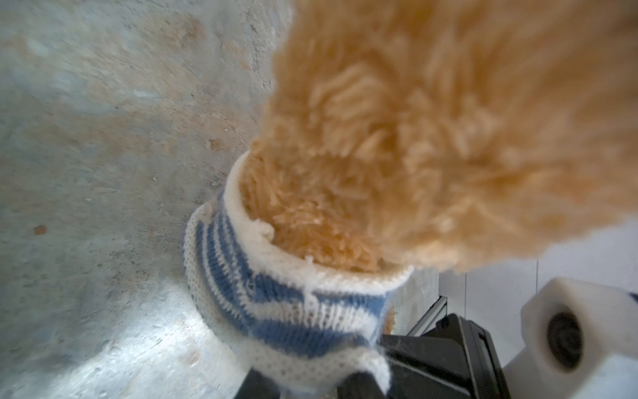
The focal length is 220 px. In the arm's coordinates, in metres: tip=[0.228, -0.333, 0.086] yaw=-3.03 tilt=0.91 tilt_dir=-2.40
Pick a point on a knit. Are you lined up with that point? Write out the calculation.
Knit: pixel (302, 325)
Where the gripper would land if lowered straight down: (306, 341)
Error right in the picture ≈ -0.020 m
Error up in the picture ≈ 0.018 m
Picture right, in the arm's axes = (cos(yaw), sin(yaw)) = (cos(-3.03), sin(-3.03)) = (-0.994, -0.111)
Picture up, in the arm's axes = (-sin(yaw), cos(yaw)) = (0.111, -0.994)
Move = error right * picture right + error up * picture up = -0.020 * (-0.994, -0.111) + 0.018 * (0.111, -0.994) = (0.022, -0.016) m
New position = tip + move = (0.228, -0.333) + (0.022, -0.016) = (0.250, -0.349) m
Distance to move = sqrt(0.022^2 + (-0.016)^2) = 0.027 m
Lined up (within 0.02 m)? 0.027 >= 0.02, so no
